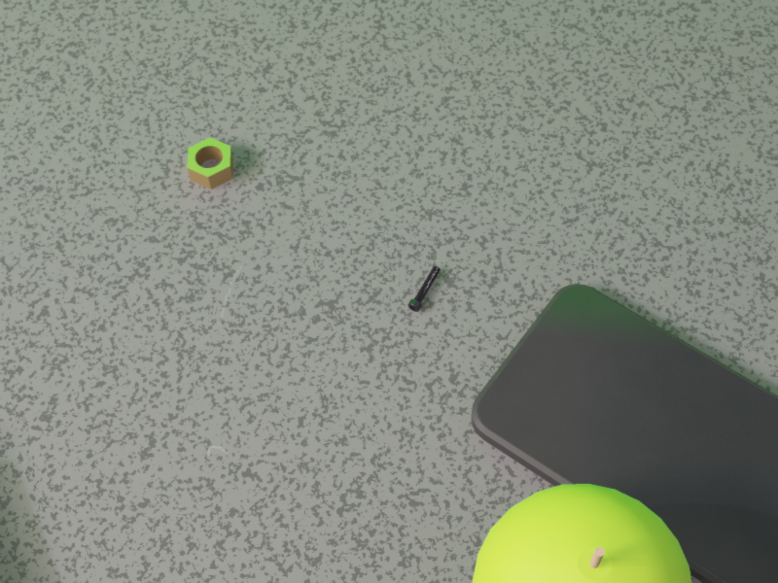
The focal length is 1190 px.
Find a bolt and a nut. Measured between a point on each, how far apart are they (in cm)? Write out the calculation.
Bolt: at (423, 291), depth ≈ 42.4 cm
Nut: at (207, 154), depth ≈ 45.6 cm
Difference across the image ≈ 9.7 cm
Depth difference = 45.6 - 42.4 = 3.2 cm
Total distance = √(difference across the image² + depth difference²) = √(9.7² + 3.2²) = 10.2 cm
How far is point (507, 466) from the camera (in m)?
0.394
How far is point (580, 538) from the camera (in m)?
0.322
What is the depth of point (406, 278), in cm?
43.1
